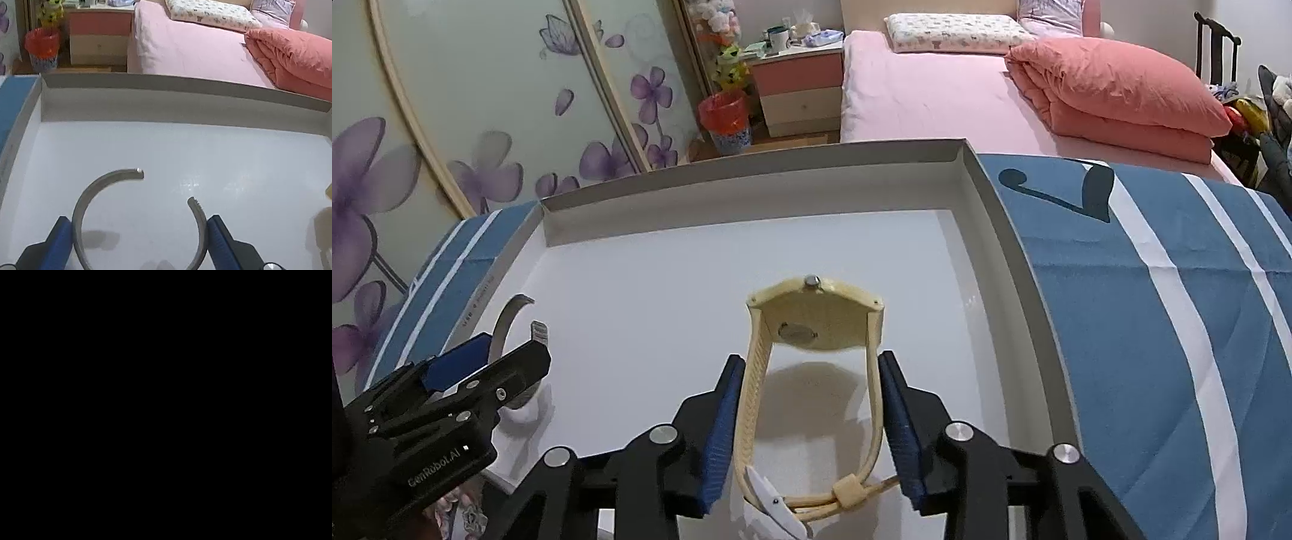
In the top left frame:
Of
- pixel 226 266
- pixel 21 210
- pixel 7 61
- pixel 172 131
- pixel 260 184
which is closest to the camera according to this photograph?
pixel 226 266

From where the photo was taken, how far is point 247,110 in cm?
24.1

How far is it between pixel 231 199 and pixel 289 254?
0.059m

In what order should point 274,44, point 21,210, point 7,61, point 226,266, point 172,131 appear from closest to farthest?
1. point 226,266
2. point 21,210
3. point 172,131
4. point 274,44
5. point 7,61

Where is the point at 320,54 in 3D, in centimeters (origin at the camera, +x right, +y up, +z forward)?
(72.2, 38.6, 98.0)

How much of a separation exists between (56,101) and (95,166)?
0.238 ft

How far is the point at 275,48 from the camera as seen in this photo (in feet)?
3.649

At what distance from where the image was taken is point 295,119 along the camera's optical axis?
255 mm

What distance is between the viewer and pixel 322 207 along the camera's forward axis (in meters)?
0.178

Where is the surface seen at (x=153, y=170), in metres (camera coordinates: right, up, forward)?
(-0.009, -0.025, 0.177)

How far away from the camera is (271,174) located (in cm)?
19.6

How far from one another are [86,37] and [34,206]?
1.750m

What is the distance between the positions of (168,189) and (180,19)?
60.92 inches

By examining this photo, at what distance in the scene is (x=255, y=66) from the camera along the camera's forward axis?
46.89 inches

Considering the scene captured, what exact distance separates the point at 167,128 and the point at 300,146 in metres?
0.140

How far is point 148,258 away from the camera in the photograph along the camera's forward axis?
126mm

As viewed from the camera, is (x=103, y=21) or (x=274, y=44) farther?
(x=103, y=21)

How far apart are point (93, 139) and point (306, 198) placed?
0.180 metres

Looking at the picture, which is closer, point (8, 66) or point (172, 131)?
point (172, 131)

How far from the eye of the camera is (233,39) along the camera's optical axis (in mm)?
1446

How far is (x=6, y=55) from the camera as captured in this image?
1447mm

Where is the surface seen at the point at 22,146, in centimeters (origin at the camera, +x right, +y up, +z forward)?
(-9.6, -0.6, 15.1)
